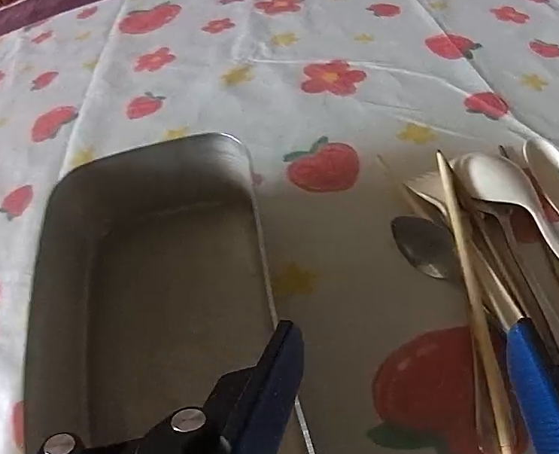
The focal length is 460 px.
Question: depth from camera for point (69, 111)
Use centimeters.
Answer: 40.0 centimeters.

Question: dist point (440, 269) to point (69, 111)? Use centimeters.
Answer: 35.7 centimeters.

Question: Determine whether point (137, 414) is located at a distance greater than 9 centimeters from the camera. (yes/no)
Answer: Yes.

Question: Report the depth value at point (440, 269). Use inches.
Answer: 9.3 inches.

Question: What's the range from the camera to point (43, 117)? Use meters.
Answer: 0.403 meters.

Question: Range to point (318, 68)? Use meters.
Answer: 0.384 meters.

